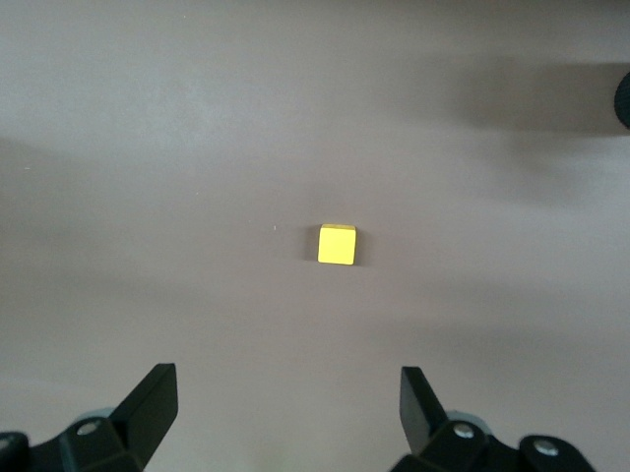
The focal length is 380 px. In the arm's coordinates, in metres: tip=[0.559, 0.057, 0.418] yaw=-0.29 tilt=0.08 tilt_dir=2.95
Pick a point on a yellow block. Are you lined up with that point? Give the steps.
Yellow block: pixel (338, 238)
Spot straight below the gripper: (329, 246)
Offset right in the image ≈ 0.012 m
Offset up in the image ≈ 0.011 m
Image right, in the arm's axes = (cos(yaw), sin(yaw)) = (cos(-0.29), sin(-0.29)) = (0.958, -0.286)
Image up, in the arm's axes = (-sin(yaw), cos(yaw)) = (0.286, 0.958)
Move = offset right * image right + offset up * image up = 0.012 * (0.958, -0.286) + 0.011 * (0.286, 0.958) = (0.015, 0.007) m
Target = tip + move = (0.559, 0.057) + (0.015, 0.007) = (0.574, 0.064) m
Length of the move = sqrt(0.015^2 + 0.007^2) = 0.017 m
Lined up (within 0.02 m)? 0.017 < 0.02, so yes
